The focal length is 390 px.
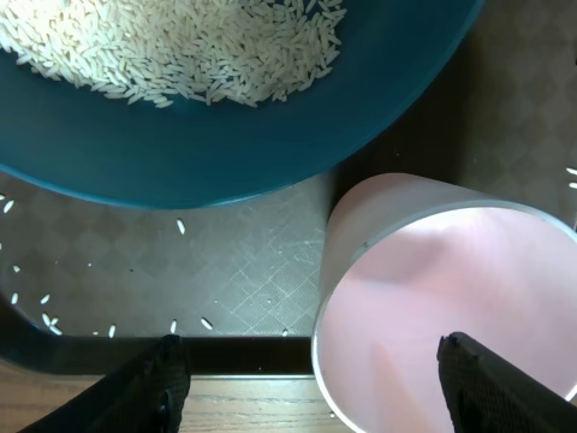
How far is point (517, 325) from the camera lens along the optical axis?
0.401ft

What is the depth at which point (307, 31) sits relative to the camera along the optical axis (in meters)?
0.147

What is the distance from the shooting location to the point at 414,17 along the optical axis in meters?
0.125

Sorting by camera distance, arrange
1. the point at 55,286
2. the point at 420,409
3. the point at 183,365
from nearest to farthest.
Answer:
the point at 183,365, the point at 420,409, the point at 55,286

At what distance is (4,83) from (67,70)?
0.020 m

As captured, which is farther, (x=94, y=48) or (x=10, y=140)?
(x=94, y=48)

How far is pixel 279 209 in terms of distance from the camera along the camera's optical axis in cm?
17.4

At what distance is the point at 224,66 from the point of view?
0.151 metres

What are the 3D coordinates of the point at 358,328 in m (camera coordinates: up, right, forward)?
(-0.042, 0.026, 0.144)

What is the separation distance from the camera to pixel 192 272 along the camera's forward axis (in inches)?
7.21

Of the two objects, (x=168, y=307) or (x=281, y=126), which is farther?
(x=168, y=307)

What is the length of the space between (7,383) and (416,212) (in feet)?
0.739

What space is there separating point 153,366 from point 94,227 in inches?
4.63

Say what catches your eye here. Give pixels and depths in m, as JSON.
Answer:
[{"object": "pink cup", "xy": [465, 300], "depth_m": 0.149}]

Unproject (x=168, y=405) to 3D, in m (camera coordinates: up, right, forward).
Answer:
(-0.041, -0.026, 0.086)

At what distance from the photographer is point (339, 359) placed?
11.7 centimetres

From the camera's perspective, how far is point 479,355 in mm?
76

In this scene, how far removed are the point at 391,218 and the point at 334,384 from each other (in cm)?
4.8
